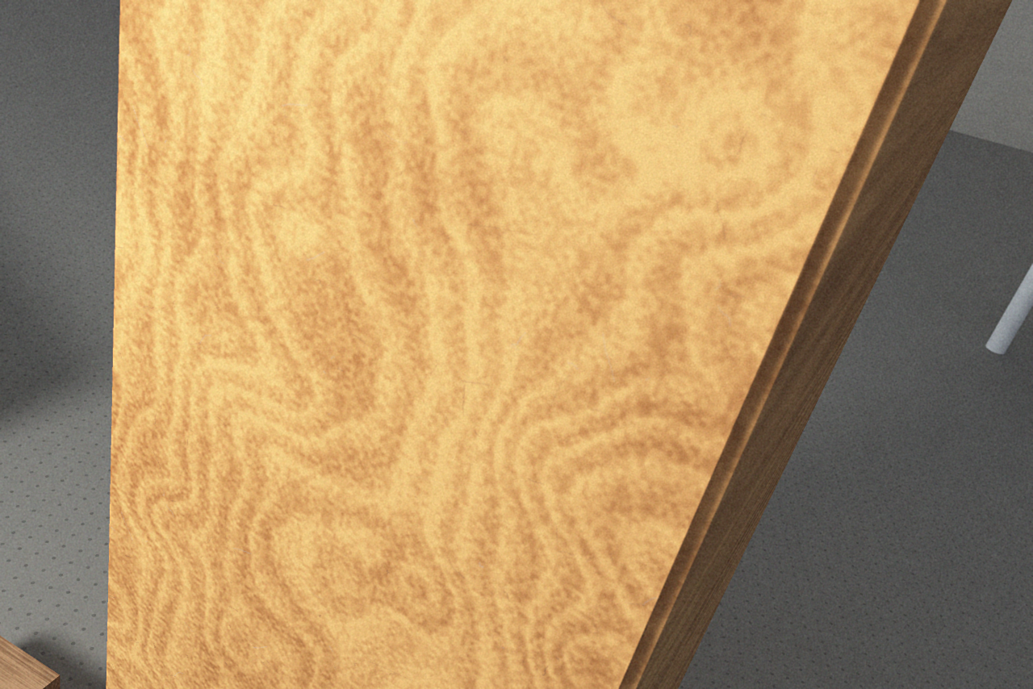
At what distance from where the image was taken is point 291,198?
0.22 metres

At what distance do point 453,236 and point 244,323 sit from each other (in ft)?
0.25

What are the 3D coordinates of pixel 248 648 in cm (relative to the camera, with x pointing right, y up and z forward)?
(-8.9, -10.0, 29.8)

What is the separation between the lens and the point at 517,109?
0.18m

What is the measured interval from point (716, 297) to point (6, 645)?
0.49 m

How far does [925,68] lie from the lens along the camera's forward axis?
16.5 centimetres

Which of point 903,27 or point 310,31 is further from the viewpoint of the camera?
point 310,31

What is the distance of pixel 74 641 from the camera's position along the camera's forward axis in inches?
22.25

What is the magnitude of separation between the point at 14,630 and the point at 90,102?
39.67 inches

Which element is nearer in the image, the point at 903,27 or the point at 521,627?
the point at 903,27

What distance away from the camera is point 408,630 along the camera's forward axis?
255 millimetres

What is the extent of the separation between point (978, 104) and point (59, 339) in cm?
288.2

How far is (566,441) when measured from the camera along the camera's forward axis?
205 millimetres

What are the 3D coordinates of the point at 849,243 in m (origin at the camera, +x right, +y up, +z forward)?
(0.070, 0.021, 0.190)

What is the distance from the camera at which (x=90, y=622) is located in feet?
1.90

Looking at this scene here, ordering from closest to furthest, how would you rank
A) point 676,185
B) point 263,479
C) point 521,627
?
point 676,185, point 521,627, point 263,479

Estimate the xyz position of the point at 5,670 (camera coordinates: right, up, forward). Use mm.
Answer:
(-276, -176, 487)

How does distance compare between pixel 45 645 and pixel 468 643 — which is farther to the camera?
pixel 45 645

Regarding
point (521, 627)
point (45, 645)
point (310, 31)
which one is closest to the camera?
point (310, 31)

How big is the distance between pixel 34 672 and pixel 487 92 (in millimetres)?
459

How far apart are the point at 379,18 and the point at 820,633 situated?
0.68 meters

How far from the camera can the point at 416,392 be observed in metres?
0.22

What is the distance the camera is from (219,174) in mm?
232
